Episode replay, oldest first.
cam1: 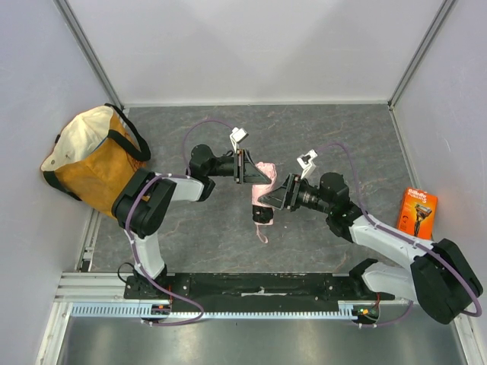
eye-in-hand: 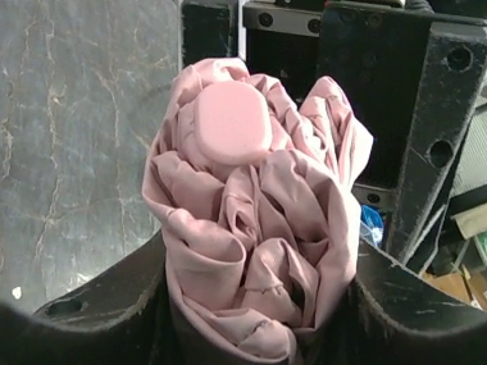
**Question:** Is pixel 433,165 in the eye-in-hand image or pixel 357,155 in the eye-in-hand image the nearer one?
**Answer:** pixel 357,155 in the eye-in-hand image

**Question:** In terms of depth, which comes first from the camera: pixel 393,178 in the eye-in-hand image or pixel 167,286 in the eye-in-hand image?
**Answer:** pixel 167,286 in the eye-in-hand image

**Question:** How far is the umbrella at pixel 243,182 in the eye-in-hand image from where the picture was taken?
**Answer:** 9.6 cm

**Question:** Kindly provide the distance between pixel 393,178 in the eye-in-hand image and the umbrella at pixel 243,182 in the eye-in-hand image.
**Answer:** 10.3 cm

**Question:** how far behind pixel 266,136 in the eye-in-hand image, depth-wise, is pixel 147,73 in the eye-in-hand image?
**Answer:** 44.1 cm

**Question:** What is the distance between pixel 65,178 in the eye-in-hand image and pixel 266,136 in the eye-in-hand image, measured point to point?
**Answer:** 30.7 cm

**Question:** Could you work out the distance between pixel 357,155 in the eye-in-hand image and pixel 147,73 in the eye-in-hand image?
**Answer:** 45.7 cm

